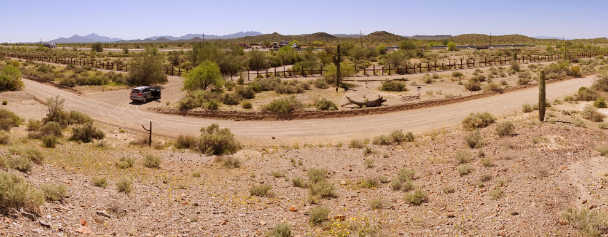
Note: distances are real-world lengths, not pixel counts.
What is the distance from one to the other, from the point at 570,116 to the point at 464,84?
53.0ft

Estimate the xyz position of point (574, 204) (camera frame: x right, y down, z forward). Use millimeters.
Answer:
(7203, 2281, 11305)

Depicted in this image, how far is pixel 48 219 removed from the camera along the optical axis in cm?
955

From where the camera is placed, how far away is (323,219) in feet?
37.8

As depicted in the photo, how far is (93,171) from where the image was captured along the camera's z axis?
14.6 m

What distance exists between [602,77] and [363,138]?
23983 mm

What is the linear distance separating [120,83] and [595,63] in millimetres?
60204

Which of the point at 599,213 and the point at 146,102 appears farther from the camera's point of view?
the point at 146,102

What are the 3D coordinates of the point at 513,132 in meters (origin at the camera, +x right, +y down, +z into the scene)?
(9.73, 0.64, 19.77)

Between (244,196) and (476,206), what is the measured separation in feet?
22.8

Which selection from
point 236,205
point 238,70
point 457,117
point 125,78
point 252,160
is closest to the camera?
point 236,205

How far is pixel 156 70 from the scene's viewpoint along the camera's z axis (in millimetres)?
45594

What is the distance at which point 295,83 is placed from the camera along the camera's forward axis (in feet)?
134

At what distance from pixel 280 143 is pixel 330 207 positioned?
1017 cm

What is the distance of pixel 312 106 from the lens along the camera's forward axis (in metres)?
31.1

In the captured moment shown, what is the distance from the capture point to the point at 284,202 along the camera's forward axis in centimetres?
1327

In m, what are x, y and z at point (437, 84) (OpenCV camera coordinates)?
(13.21, -3.37, 42.00)

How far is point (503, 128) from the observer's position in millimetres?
19703

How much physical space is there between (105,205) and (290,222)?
4981mm

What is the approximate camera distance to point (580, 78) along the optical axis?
43.3 meters

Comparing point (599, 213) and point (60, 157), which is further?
point (60, 157)

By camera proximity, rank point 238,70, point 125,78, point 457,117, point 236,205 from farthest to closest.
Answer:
point 238,70, point 125,78, point 457,117, point 236,205

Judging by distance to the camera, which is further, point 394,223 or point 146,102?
point 146,102
